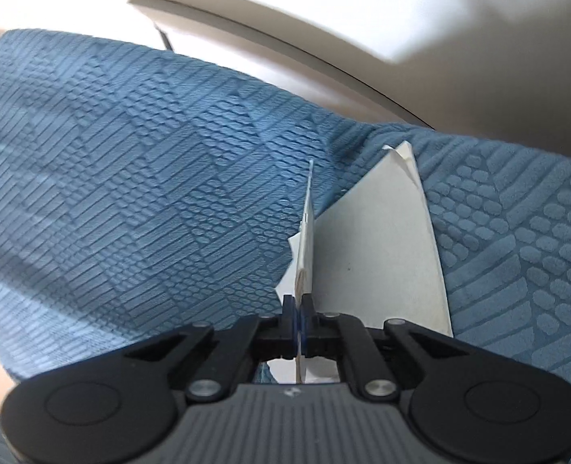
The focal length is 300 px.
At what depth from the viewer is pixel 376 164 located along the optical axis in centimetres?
26.6

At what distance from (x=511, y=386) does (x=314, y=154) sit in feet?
0.904

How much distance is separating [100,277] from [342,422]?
0.336 m

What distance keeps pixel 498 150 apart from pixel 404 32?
12.2 cm

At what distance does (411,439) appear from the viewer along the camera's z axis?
4.1 centimetres

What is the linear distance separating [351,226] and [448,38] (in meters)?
0.188

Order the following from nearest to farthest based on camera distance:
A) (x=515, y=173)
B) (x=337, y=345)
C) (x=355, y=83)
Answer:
(x=337, y=345) → (x=515, y=173) → (x=355, y=83)

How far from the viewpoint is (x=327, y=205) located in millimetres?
316

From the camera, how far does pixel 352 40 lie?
0.238 meters

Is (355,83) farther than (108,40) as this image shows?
Yes

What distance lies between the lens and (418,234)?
0.663 ft

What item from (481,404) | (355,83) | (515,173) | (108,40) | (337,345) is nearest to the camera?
(481,404)

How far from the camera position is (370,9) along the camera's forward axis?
0.178 meters

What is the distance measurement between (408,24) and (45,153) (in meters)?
0.378

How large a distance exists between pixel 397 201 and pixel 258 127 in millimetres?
148

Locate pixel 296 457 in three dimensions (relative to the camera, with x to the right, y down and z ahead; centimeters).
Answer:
(0.2, 3.8, 4.0)

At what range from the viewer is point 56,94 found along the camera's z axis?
9.19 inches

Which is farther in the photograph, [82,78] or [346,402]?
[82,78]

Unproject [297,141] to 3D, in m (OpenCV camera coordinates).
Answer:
(0.012, -0.090, 0.291)

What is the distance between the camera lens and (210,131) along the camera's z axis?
277 mm

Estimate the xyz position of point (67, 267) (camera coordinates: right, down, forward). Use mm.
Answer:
(-260, 41, 288)

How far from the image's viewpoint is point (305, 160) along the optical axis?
0.299 meters

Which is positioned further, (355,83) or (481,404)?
(355,83)
